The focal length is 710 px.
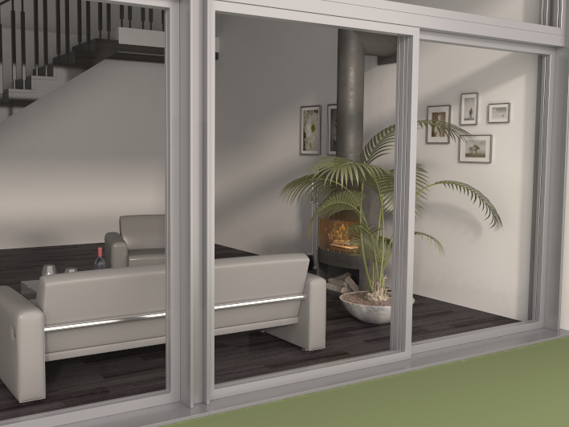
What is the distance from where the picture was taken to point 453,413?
3.90 metres

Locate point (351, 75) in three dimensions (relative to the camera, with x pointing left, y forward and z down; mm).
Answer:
(-641, 6804, -1322)

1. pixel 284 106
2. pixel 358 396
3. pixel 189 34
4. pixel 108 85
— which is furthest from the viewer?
pixel 108 85

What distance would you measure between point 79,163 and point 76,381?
6385mm

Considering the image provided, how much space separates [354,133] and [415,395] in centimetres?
324

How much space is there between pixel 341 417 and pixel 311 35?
5.51 metres

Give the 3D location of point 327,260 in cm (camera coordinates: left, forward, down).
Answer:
(-42, 703, 47)

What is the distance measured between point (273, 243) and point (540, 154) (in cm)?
427

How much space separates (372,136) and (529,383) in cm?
365

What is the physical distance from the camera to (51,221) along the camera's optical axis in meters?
10.1

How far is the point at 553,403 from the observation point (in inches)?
161

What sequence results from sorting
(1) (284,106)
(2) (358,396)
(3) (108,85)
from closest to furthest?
1. (2) (358,396)
2. (1) (284,106)
3. (3) (108,85)

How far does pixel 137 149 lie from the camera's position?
10714 millimetres

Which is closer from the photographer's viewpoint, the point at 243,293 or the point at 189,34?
the point at 189,34

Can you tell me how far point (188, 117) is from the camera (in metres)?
3.74

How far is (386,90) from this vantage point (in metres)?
7.28

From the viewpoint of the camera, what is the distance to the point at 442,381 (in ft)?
14.6

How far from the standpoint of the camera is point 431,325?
584cm

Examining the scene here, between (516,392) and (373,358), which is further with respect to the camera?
(373,358)

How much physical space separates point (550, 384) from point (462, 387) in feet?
1.83

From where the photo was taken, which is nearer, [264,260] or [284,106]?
[264,260]

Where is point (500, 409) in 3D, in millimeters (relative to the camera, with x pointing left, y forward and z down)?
(-1195, 3973, 1086)

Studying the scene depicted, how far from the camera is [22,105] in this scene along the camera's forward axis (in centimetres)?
880
